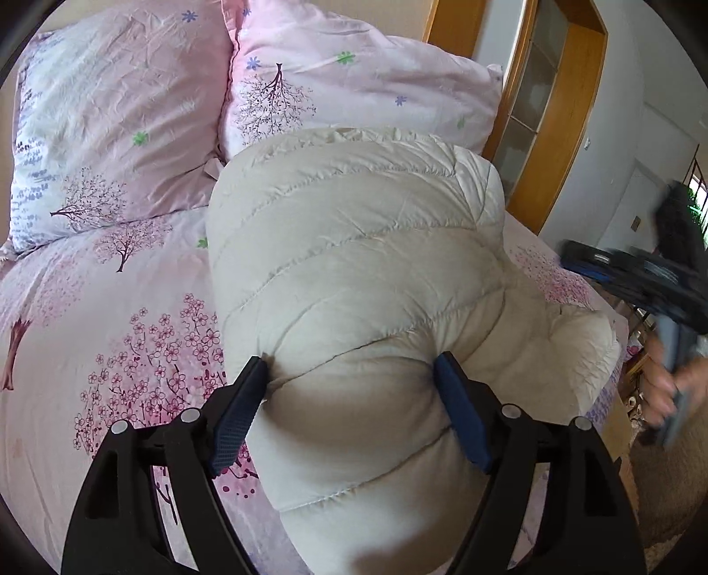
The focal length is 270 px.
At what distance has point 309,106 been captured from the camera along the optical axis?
0.333 metres

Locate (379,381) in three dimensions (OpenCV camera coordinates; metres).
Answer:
(0.010, 0.033, 0.095)

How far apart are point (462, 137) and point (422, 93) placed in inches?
5.64

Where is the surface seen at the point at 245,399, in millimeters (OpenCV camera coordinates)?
(-37, 39, 86)

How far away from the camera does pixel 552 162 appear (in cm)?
120.4

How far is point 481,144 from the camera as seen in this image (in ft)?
1.637

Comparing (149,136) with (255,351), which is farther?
(149,136)

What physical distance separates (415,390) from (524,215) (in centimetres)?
182.4

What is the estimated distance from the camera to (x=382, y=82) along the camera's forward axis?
0.319 metres

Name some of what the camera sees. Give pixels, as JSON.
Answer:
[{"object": "cream puffer jacket", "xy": [363, 274]}, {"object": "pink bed", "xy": [89, 354]}]

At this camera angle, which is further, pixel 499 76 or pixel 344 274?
pixel 499 76

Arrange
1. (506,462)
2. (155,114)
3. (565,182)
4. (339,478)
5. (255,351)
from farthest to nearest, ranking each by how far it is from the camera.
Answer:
(565,182) → (155,114) → (255,351) → (339,478) → (506,462)

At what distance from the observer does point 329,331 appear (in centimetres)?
10.4

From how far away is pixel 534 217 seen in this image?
141.3cm

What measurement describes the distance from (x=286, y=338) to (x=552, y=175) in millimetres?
1832

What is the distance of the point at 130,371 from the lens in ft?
0.491

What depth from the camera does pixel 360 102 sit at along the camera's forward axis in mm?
346

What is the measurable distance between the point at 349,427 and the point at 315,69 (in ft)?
1.354
